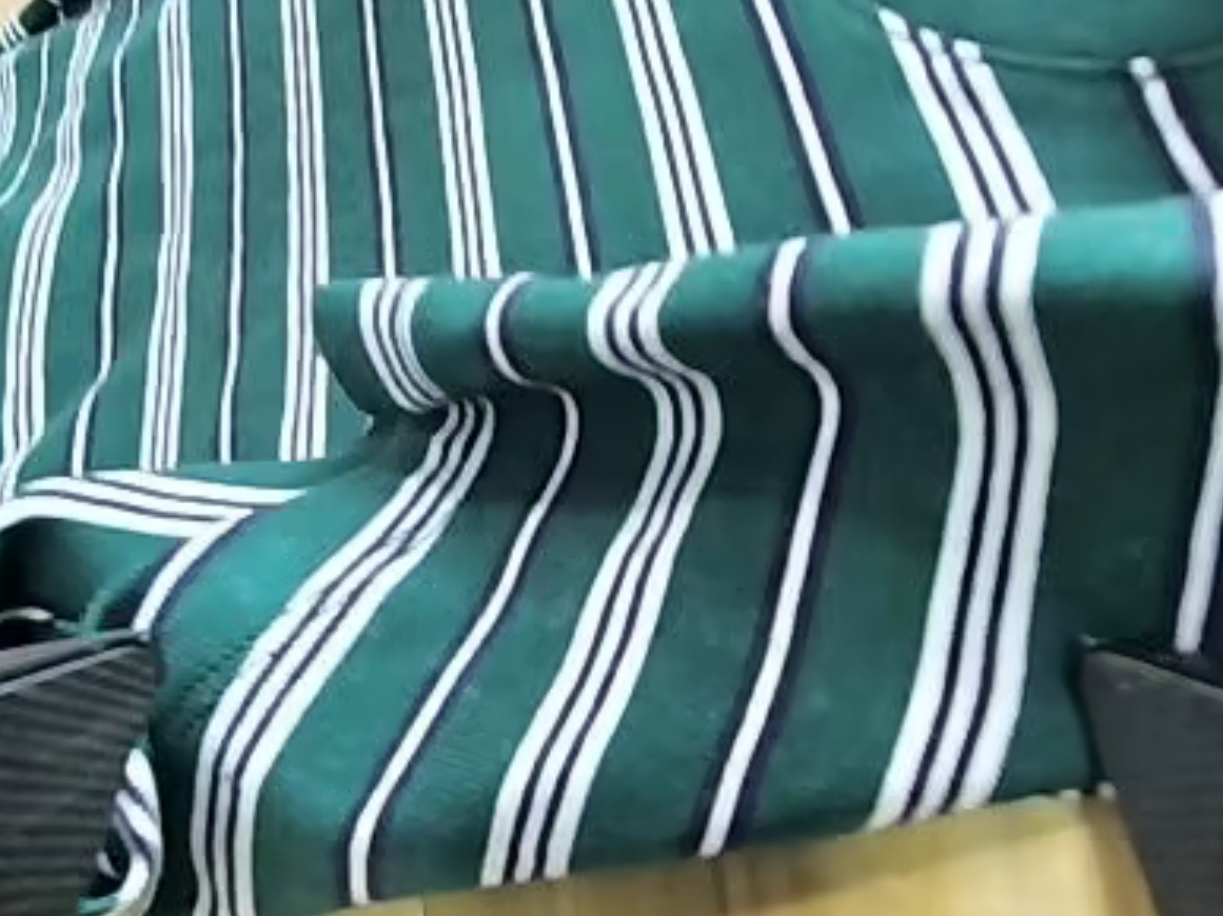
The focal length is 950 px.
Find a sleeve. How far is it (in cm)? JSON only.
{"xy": [699, 557], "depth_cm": 9.5}
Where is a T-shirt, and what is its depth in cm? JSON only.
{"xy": [997, 108], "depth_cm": 11.6}
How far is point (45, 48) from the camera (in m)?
0.270
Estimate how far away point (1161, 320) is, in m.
0.074
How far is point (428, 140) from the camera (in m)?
0.169
